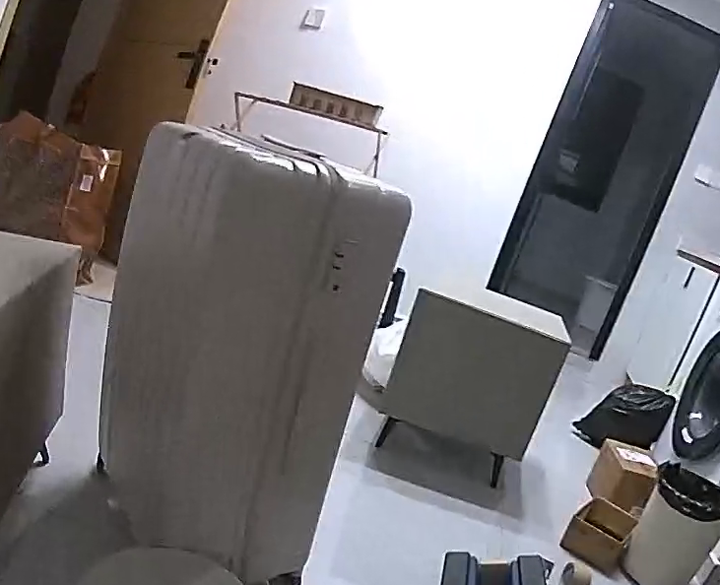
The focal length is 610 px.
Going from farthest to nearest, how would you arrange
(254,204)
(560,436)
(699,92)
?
1. (699,92)
2. (560,436)
3. (254,204)

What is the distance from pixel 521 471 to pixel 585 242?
1817 mm

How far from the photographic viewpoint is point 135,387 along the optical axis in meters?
0.954

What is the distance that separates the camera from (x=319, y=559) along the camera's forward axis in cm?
115.6

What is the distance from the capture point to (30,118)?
7.019ft

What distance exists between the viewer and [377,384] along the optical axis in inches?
78.09

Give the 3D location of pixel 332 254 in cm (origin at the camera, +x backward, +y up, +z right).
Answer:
(-79.7, 5.0, -3.7)

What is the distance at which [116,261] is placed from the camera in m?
2.638

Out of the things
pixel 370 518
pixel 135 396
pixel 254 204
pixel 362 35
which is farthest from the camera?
pixel 362 35

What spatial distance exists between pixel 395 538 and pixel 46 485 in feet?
2.611

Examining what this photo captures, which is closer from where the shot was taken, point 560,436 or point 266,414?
point 266,414

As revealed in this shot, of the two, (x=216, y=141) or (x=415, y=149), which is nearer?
(x=216, y=141)

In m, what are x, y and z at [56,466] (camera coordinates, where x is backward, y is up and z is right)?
(-1.189, -0.335, -0.687)

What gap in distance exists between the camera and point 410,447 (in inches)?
68.45

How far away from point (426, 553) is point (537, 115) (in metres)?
1.983

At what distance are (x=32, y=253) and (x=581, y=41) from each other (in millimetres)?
2362

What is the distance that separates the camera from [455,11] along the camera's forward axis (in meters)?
2.526

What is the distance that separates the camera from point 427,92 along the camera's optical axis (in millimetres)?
2607

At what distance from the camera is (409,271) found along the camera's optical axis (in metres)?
2.750

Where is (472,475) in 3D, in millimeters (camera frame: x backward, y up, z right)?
(-1680, -526, 320)

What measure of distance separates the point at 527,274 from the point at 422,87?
127.6 centimetres

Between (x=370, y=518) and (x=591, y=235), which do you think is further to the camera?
(x=591, y=235)

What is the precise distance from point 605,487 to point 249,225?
1.424 m
